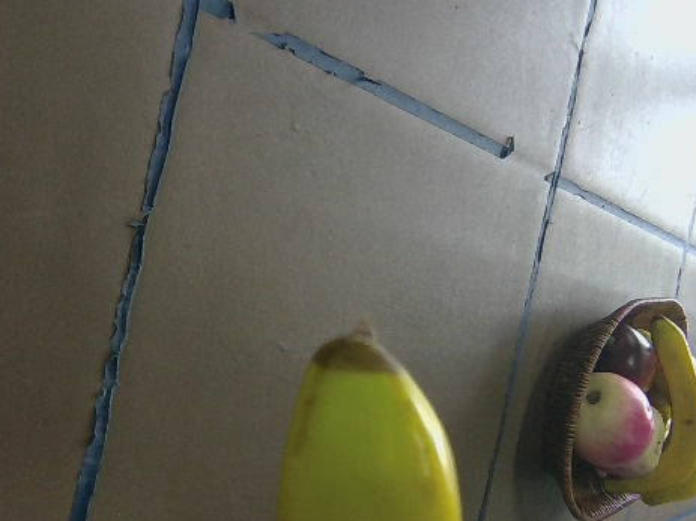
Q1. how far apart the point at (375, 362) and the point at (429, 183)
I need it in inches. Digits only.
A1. 14.1

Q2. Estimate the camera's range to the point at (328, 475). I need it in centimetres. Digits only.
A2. 13.1

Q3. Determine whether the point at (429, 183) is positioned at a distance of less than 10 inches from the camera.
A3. No.

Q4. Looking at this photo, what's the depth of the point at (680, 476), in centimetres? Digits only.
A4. 70.8

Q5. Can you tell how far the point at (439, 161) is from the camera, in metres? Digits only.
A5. 0.487

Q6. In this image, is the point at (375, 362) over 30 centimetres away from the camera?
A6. No.

